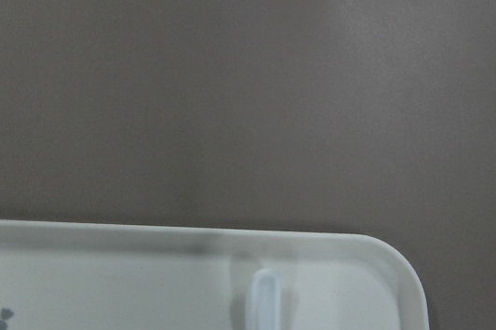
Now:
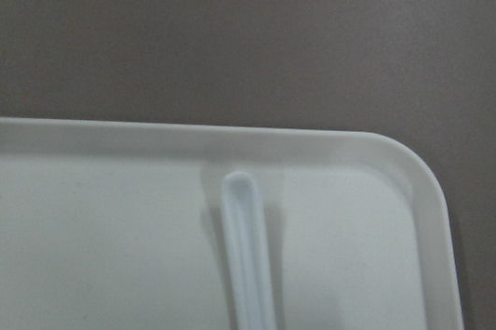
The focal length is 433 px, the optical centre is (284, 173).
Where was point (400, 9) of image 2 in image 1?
[392, 116]
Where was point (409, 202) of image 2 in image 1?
[395, 294]
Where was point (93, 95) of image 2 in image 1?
[125, 195]
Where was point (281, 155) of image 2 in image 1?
[286, 252]
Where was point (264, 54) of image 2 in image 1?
[274, 157]
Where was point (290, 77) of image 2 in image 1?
[296, 179]
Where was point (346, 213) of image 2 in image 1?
[341, 304]
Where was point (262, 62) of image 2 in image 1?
[272, 165]
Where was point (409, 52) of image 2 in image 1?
[399, 155]
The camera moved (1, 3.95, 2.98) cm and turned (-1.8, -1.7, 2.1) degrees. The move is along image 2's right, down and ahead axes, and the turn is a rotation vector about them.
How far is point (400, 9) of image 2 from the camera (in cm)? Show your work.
Match in image 1: (392, 116)
Lens distortion: small
Corrected for the turn = (392, 116) rotated by (1.8, 1.7, -2.1) degrees = (404, 97)
Disparity in y = 97 - 9 = 88 px
Pixels from centre = 97 - 173 = -76 px
Depth = (focal length * move down - pixels from centre * move ahead) / disparity = (433 * 3.95 - (-76) * 2.98) / 88 = (1710.35 - (-226.48)) / 88 = 1936.83 / 88 = 22.0 cm
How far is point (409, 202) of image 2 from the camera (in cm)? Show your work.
Match in image 1: (395, 294)
Lens distortion: small
Corrected for the turn = (395, 294) rotated by (1.8, 1.7, -2.1) degrees = (412, 276)
Disparity in y = 276 - 202 = 74 px
Pixels from centre = 276 - 173 = 103 px
Depth = (focal length * move down - pixels from centre * move ahead) / disparity = (433 * 3.95 - 103 * 2.98) / 74 = (1710.35 - 306.94) / 74 = 1403.41 / 74 = 19.0 cm
